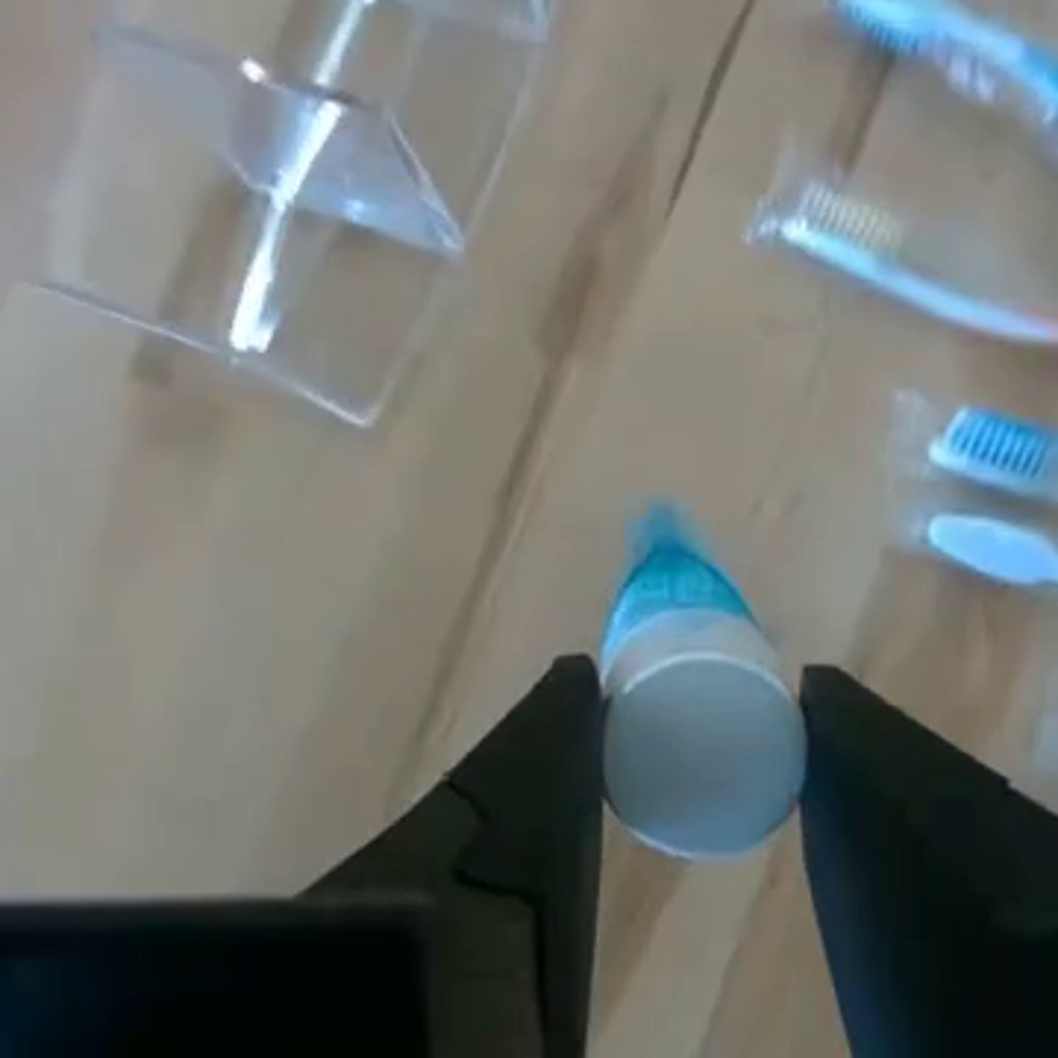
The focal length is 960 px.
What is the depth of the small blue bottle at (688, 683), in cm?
9.8
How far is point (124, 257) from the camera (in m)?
0.28
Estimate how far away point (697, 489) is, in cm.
26.2
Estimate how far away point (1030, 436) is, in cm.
24.5
